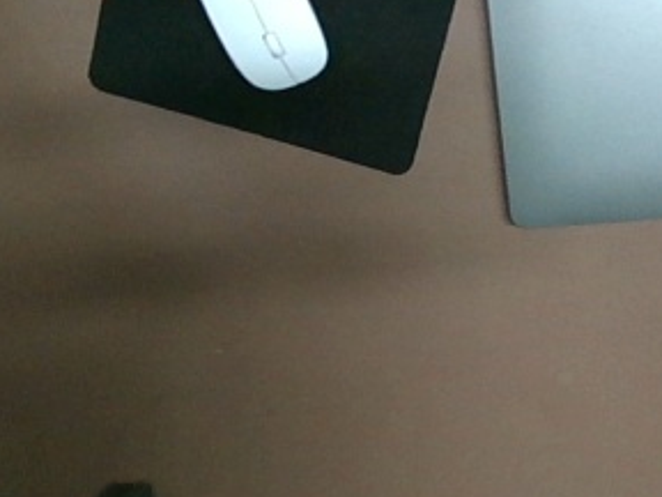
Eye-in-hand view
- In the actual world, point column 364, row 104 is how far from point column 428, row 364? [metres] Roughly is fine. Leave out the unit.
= 0.18
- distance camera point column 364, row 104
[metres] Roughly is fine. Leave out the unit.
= 0.54
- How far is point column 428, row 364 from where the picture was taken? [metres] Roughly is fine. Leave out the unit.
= 0.59
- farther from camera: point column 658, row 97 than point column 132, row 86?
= no
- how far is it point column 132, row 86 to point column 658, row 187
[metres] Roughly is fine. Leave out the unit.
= 0.33
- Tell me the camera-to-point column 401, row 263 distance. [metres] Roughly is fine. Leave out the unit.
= 0.57
